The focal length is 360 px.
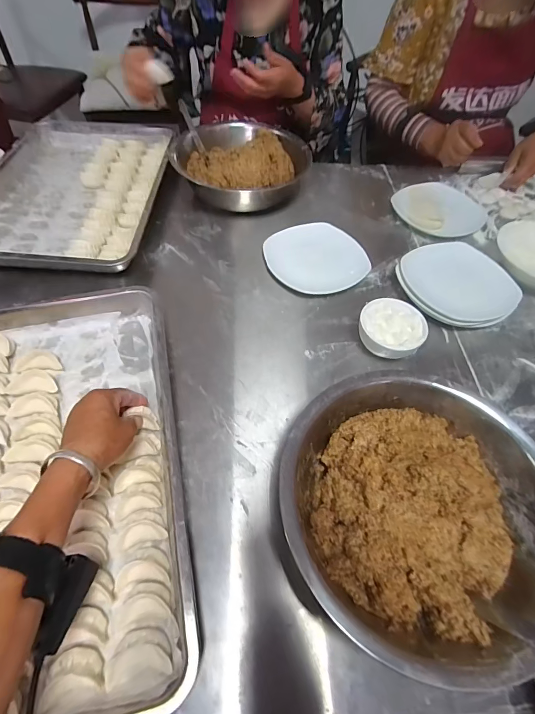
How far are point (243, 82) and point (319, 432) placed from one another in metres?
0.714

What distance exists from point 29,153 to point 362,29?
5.589 feet

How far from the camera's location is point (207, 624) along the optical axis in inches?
14.31

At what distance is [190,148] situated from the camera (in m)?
0.798

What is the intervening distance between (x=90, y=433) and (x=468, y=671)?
37.9cm

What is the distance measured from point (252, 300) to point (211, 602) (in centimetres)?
43.2

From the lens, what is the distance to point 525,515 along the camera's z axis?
1.281 ft

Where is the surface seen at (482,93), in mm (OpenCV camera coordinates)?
(551, -677, 930)

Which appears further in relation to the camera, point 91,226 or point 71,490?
point 91,226

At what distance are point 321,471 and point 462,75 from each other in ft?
3.467

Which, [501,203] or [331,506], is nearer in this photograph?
[331,506]

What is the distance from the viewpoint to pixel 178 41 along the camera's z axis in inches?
36.35

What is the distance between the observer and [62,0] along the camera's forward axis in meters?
1.632

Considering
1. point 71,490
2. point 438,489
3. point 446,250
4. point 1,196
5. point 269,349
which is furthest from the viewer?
point 1,196

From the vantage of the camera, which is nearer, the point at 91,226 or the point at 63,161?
the point at 91,226

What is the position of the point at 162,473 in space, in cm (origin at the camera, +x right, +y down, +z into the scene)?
(-12.3, 13.6, 42.4)

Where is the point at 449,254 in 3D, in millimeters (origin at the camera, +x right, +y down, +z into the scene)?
(327, -185, 652)

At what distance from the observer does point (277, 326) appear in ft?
1.944

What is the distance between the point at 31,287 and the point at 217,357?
351 mm

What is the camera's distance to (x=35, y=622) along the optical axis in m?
0.260

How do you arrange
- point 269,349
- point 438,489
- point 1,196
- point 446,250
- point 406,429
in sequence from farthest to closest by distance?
point 1,196 → point 446,250 → point 269,349 → point 406,429 → point 438,489

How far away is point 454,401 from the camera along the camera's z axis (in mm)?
445

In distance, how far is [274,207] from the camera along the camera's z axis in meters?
0.832
